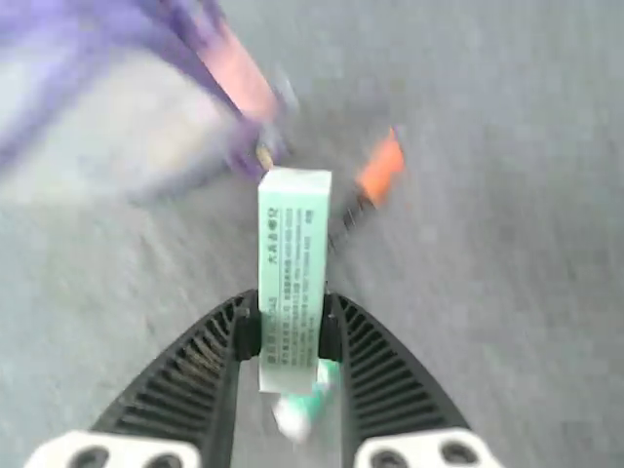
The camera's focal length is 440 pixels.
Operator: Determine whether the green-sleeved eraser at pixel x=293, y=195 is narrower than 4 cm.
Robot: yep
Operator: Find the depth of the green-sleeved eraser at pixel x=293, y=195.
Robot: It's roughly 103 mm from the lens.
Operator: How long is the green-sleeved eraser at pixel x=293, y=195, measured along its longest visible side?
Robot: It measures roughly 64 mm.
